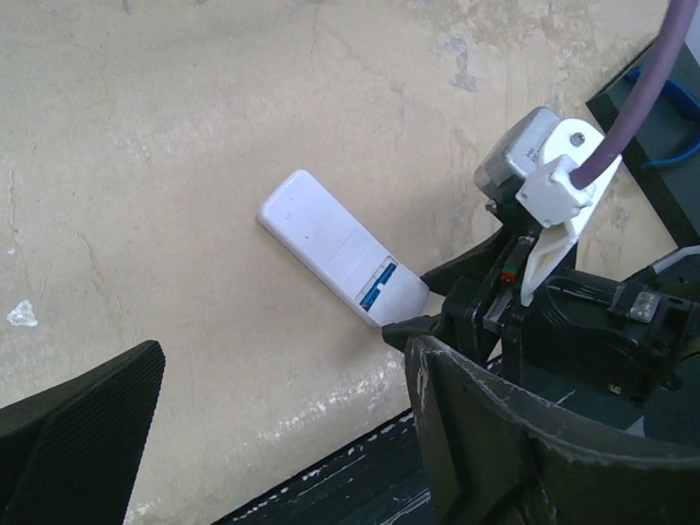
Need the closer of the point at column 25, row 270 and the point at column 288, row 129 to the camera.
the point at column 25, row 270
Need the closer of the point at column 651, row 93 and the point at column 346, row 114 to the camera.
the point at column 651, row 93
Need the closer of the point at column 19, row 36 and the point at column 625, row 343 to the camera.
the point at column 625, row 343
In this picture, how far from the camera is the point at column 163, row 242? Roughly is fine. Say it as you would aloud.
thirty-two centimetres
